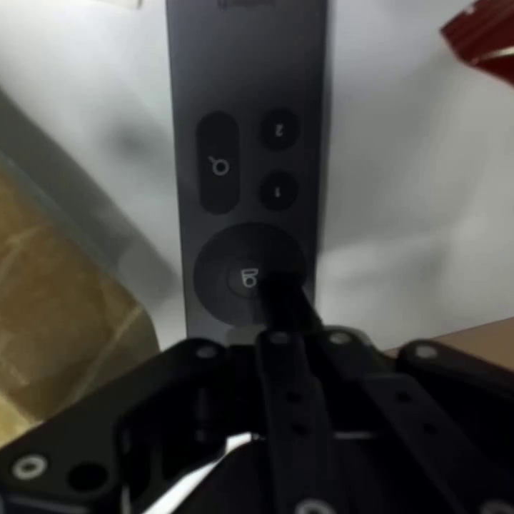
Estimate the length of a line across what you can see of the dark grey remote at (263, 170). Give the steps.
Actual span ~ 4.9 cm
Edges: (177, 171), (326, 170)
Apparent span = sqrt((326 - 177)**2 + (171 - 170)**2) = 149 px
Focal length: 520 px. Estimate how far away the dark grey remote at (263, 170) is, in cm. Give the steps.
Distance = focal length * actual span / apparent span = 520 * 4.9 / 149 = 17.1 cm
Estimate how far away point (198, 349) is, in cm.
11.9
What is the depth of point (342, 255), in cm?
18.5
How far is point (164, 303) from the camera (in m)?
0.190
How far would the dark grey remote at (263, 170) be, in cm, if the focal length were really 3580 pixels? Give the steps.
Distance = focal length * actual span / apparent span = 3580 * 4.9 / 149 = 117.7 cm
